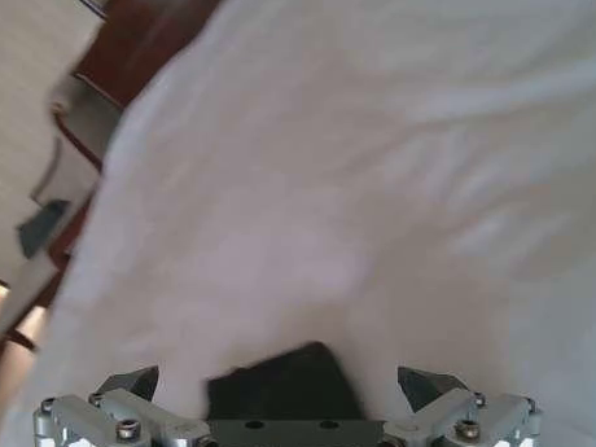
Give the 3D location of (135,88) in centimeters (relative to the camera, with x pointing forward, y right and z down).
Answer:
(273.2, -88.2, -73.0)

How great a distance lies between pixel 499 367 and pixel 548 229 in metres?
0.061

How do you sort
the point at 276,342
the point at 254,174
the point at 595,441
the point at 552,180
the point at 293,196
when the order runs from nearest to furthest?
the point at 595,441, the point at 552,180, the point at 276,342, the point at 293,196, the point at 254,174

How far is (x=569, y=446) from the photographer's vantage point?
0.539 feet

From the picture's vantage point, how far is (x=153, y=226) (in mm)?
593

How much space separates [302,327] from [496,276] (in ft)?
0.385

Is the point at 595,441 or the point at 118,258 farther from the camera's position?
the point at 118,258

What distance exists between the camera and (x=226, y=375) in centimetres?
31.5

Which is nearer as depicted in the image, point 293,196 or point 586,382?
point 586,382

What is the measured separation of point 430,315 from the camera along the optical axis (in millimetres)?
236

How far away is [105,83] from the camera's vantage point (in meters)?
2.734

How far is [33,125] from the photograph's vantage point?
3254 mm

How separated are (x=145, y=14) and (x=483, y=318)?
273.7cm

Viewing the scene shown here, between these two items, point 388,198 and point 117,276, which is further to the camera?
point 117,276

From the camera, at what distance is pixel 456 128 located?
296 millimetres

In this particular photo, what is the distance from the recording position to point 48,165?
3411mm

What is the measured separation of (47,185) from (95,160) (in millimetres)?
985

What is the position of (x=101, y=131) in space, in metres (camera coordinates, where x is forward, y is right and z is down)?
(2.801, -1.103, -0.518)

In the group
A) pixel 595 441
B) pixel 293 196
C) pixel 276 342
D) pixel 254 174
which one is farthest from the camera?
pixel 254 174

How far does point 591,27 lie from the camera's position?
0.862 ft

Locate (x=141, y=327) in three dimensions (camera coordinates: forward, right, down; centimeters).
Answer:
(44.7, -14.2, 9.4)

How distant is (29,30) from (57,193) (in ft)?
3.472

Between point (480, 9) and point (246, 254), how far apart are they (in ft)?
0.738
